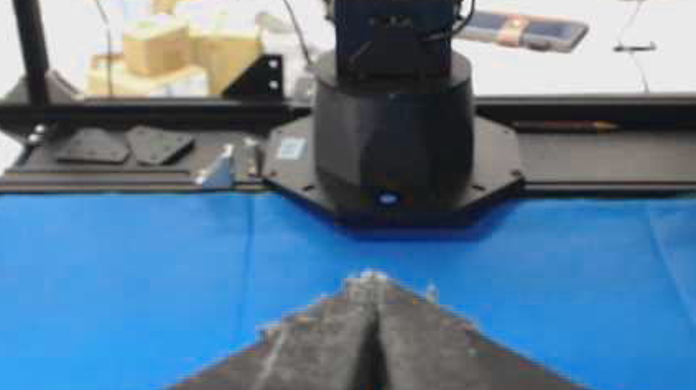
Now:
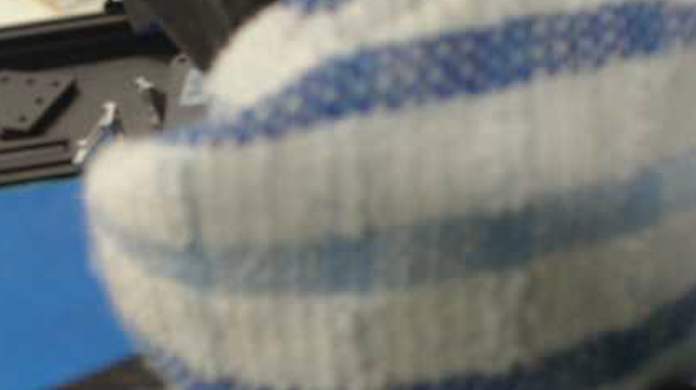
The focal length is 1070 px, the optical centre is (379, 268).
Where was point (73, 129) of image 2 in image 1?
[193, 165]
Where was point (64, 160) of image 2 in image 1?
[187, 181]
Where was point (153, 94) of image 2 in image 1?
[256, 151]
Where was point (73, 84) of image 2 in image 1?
[193, 141]
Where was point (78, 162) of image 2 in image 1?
[198, 183]
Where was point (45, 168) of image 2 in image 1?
[170, 185]
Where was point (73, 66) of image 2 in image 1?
[194, 130]
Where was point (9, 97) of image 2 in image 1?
[144, 143]
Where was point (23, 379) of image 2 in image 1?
[150, 304]
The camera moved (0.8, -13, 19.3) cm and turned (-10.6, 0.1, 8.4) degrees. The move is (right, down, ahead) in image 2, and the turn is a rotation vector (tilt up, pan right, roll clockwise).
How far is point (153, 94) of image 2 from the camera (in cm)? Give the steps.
Same point in image 1: (256, 151)
Lens distortion: small
Corrected for the turn = (256, 151) rotated by (10.6, -0.1, -8.4) degrees = (218, -35)
Shift in y = -35 - 94 = -129 px
Pixels from centre = -35 - 268 = -303 px
Depth = (focal length * move down - pixels from centre * move ahead) / shift = (1070 * (-13) - (-303) * 19.3) / (-129) = (-13910 - (-5847.9)) / (-129) = -8062.1 / (-129) = 62.5 cm
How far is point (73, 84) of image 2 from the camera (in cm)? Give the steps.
Same point in image 1: (193, 141)
Lens distortion: small
Corrected for the turn = (193, 141) rotated by (10.6, -0.1, -8.4) degrees = (152, -36)
Shift in y = -36 - 84 = -120 px
Pixels from centre = -36 - 268 = -304 px
Depth = (focal length * move down - pixels from centre * move ahead) / shift = (1070 * (-13) - (-304) * 19.3) / (-120) = (-13910 - (-5867.2)) / (-120) = -8042.8 / (-120) = 67.0 cm
